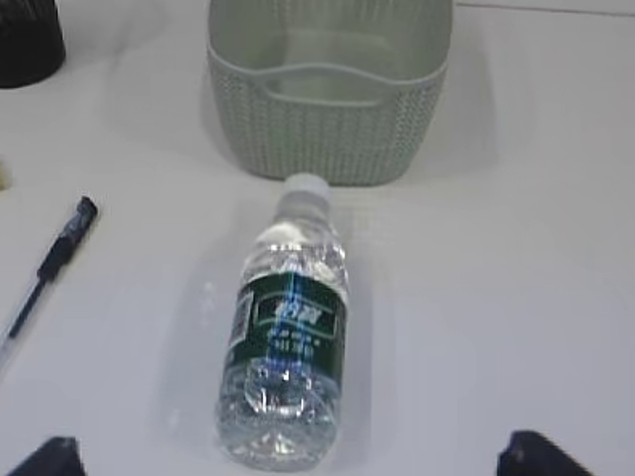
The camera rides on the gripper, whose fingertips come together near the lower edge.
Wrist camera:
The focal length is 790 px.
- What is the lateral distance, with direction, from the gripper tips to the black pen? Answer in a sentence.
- Lining my fingers up with the black pen takes a sideways move of 0.131 metres left.
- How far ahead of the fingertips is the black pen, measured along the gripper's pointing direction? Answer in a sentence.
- The black pen lies ahead of the gripper tips, along the gripper axis, by 0.345 metres.
